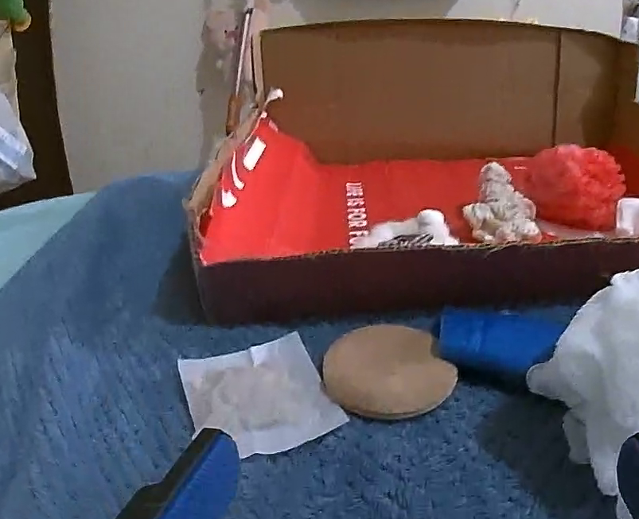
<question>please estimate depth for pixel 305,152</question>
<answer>Maybe 44.1cm.</answer>
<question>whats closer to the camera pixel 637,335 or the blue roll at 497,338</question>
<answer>pixel 637,335</answer>
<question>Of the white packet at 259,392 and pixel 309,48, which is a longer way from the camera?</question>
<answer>Pixel 309,48 is further.</answer>
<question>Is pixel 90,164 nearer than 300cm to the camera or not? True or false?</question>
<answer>true</answer>
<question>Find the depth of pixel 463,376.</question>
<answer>Pixel 463,376 sits about 19.4cm away.</answer>
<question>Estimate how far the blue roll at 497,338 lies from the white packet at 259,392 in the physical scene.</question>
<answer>roughly 10.0cm</answer>
